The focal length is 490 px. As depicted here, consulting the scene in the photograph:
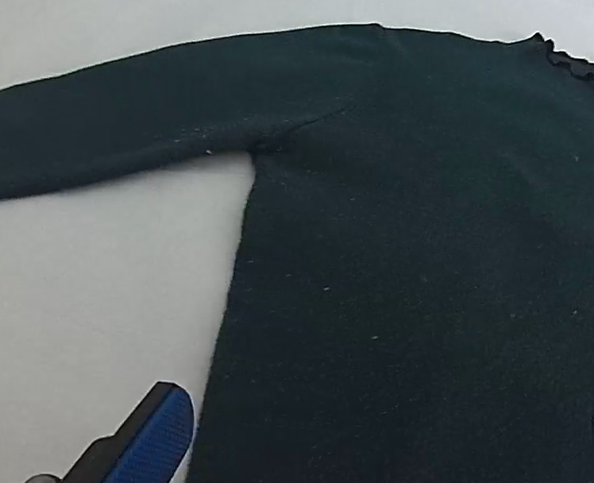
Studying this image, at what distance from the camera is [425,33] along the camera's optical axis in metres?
0.371

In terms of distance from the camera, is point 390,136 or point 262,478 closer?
point 262,478

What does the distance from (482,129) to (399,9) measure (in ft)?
0.651

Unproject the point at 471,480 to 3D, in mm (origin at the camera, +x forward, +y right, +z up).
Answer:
(165, 65, -95)

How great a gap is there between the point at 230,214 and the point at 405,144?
110mm

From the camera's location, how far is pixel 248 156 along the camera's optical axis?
281 mm

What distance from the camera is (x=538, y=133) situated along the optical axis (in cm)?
29.7

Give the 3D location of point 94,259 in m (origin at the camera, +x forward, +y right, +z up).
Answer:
(0.234, -0.105, -0.009)

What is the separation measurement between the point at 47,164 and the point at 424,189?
0.730 ft

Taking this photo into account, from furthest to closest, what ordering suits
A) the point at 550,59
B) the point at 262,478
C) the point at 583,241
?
the point at 550,59 → the point at 583,241 → the point at 262,478

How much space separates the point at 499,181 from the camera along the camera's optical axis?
0.866 ft

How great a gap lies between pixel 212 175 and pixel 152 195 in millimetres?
36

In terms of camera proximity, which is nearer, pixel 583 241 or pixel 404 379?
pixel 404 379

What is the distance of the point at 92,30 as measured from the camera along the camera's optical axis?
381mm

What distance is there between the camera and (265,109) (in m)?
0.291

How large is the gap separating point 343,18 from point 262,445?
1.180ft

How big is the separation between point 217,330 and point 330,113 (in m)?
0.153

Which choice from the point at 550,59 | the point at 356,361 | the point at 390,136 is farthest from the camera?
the point at 550,59

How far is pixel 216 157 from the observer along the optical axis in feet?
0.920

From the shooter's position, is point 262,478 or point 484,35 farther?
point 484,35

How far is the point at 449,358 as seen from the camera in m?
0.198

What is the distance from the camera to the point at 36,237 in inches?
9.47

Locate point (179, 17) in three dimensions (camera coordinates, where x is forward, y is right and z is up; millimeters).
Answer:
(394, -112, 198)
